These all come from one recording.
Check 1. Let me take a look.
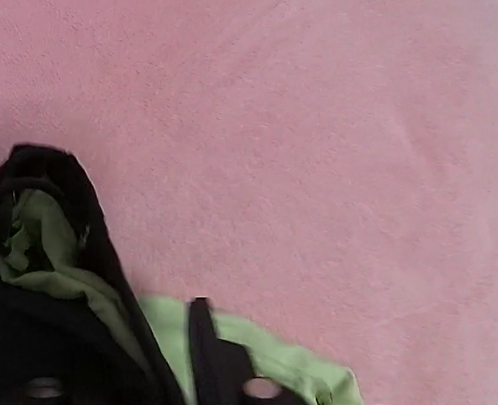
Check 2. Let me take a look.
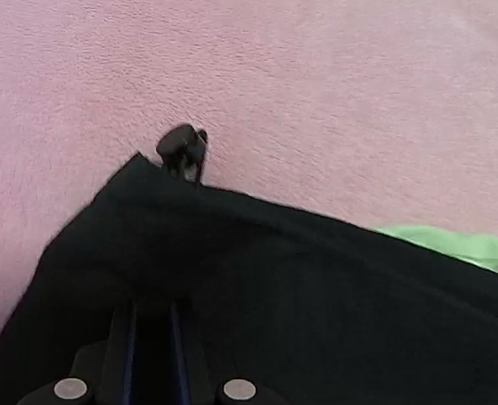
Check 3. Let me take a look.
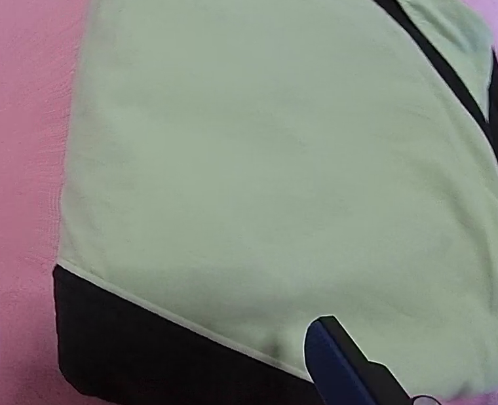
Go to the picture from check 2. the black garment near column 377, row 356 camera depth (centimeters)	13.2
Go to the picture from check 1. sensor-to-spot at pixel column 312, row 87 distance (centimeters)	21.0
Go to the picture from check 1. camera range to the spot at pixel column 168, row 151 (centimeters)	16.7
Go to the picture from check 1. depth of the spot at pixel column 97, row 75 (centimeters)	15.5
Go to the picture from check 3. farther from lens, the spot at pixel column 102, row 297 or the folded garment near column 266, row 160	folded garment near column 266, row 160
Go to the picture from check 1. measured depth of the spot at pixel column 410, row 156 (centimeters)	24.5
